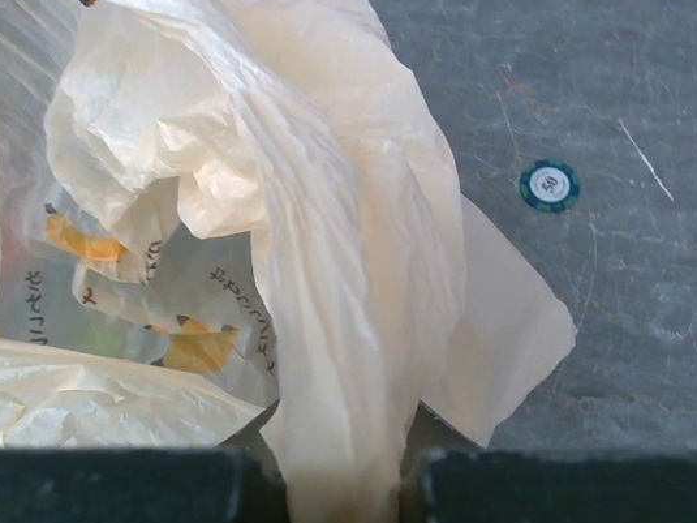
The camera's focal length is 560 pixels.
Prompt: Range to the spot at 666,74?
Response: Somewhere near 41.0 centimeters.

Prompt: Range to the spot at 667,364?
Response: Somewhere near 33.4 centimeters.

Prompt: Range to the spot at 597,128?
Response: Somewhere near 40.0 centimeters.

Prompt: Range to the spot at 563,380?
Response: Somewhere near 33.8 centimeters.

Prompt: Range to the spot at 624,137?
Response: Somewhere near 39.4 centimeters.

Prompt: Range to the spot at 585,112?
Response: Somewhere near 40.6 centimeters.

